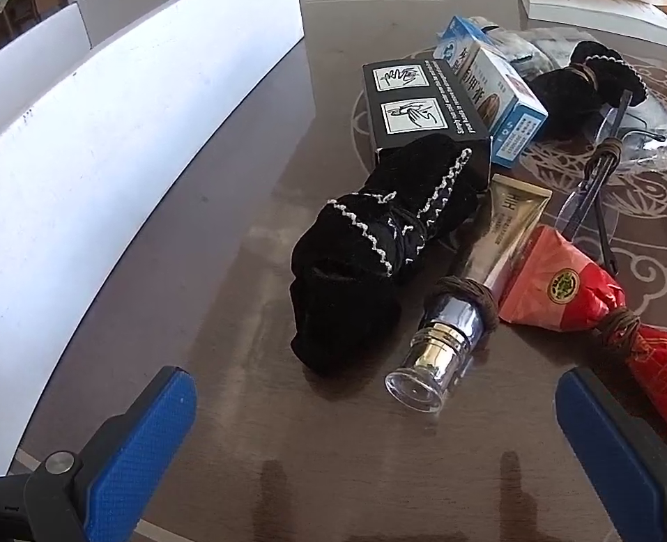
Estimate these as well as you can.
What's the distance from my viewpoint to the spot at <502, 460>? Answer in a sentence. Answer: The depth is 5.2 in.
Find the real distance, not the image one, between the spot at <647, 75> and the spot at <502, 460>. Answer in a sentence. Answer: It comes to 14.9 in.
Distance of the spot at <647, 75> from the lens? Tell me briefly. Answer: Depth: 11.6 in.
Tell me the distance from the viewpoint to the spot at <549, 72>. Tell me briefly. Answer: Depth: 9.1 in.
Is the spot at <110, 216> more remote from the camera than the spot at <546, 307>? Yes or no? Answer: Yes.
